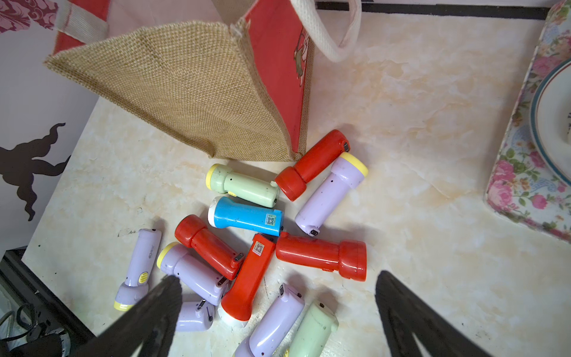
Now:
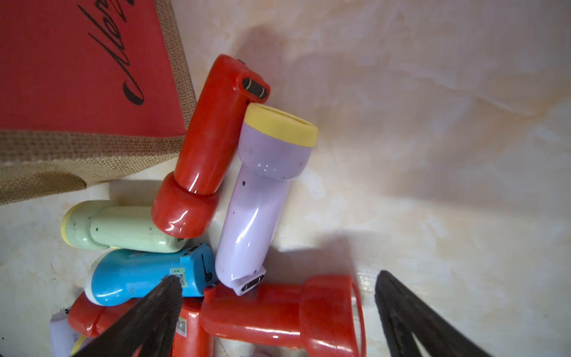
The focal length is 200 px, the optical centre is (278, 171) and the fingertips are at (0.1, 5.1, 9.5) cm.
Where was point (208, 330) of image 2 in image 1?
[277, 253]
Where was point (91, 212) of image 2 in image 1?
[227, 170]
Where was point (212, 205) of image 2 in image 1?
[304, 188]
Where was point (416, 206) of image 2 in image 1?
[400, 221]
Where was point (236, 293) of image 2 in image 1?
[306, 232]
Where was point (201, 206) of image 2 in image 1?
[302, 185]
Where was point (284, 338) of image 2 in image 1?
[325, 264]
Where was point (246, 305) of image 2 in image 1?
[304, 244]
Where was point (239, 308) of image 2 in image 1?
[300, 245]
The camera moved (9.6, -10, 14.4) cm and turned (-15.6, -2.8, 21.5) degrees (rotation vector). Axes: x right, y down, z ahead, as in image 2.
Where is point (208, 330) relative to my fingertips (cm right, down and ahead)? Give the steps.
In image 1: (277, 253)
Lens distortion: small
Without the rotation = (277, 253) rotated by (15.6, 2.8, -21.5) degrees = (305, 189)
Parallax in y = 189 - 330 = -141 px
Pixels from centre = 189 - 171 = 18 px
Depth = (focal length * move down - pixels from centre * move ahead) / parallax = (200 * (-10) - 18 * 14.4) / (-141) = (-2000 - 259.2) / (-141) = -2259.2 / (-141) = 16.0 cm
Right of the camera ~ -5.6 cm
Down from the camera ~ 11.9 cm
From the fingertips = (right, down, depth) - fingertips = (-5.6, 11.9, 16.0) - (0.1, 5.1, 9.5) = (-5.7, 6.8, 6.5) cm
Between the fingers? no
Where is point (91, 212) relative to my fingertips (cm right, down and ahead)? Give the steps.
In image 1: (227, 170)
Lens distortion: small
Without the rotation = (227, 170) rotated by (15.6, 2.8, -21.5) degrees = (229, 133)
Parallax in x = 229 - 91 = 138 px
Pixels from centre = 229 - 278 = -49 px
Depth = (focal length * move right - pixels from centre * move ahead) / parallax = (200 * 9.6 - (-49) * 14.4) / 138 = (1920 - (-705.6)) / 138 = 2625.6 / 138 = 19.0 cm
Right of the camera ~ -17.8 cm
Down from the camera ~ 3.7 cm
From the fingertips = (right, down, depth) - fingertips = (-17.8, 3.7, 19.0) - (0.1, 5.1, 9.5) = (-17.9, -1.4, 9.5) cm
Between the fingers? no
